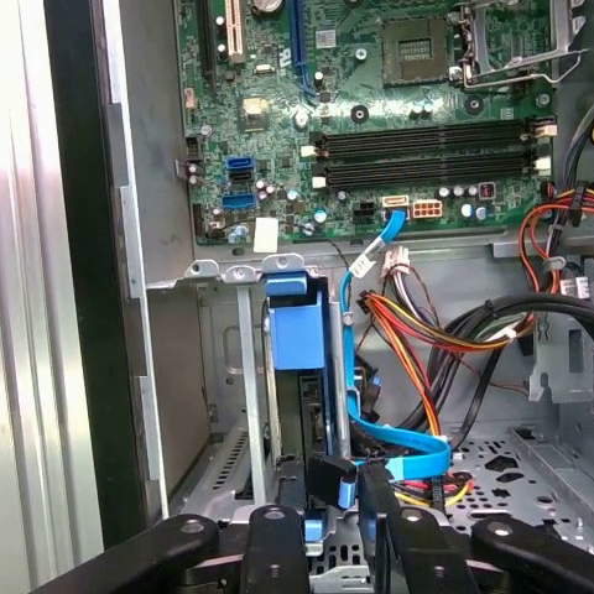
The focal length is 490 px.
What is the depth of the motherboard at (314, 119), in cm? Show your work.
True span ≈ 25.0 cm
Opposite edges: (185, 122), (552, 114)
Apparent span = sqrt((552 - 185)^2 + (122 - 114)^2) = 367 px
Depth = focal length * true span / apparent span = 490 * 25.0 / 367 = 33.4 cm
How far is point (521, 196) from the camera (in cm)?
33.0
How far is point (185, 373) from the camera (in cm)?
32.2
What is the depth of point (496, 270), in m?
0.347
